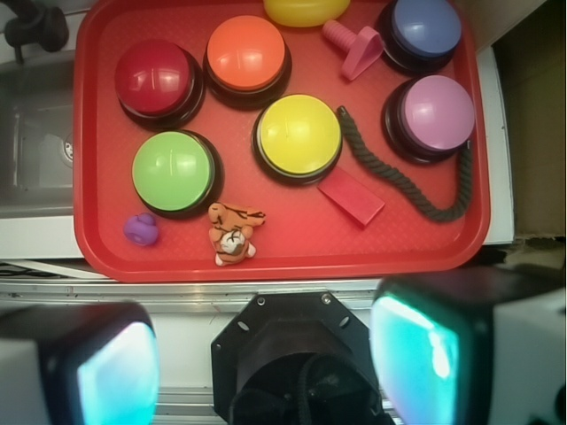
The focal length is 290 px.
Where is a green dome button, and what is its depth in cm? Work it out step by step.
Position in the image: (173, 171)
Edges: (170, 131), (180, 218)
Span in pixels = √((180 - 170)² + (218 - 131)²) = 88 px
Real span ≈ 7.8 cm
Depth = focal length · real span / span in pixels = 290 · 7.8 / 88 = 25.7 cm
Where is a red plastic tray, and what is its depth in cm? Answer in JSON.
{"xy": [292, 260], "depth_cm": 28.0}
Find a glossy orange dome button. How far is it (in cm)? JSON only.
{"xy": [246, 55], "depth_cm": 26.1}
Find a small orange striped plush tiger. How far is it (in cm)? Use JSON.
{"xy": [232, 232], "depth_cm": 25.7}
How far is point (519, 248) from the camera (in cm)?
30.3
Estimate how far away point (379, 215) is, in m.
0.287
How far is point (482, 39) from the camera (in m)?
0.294
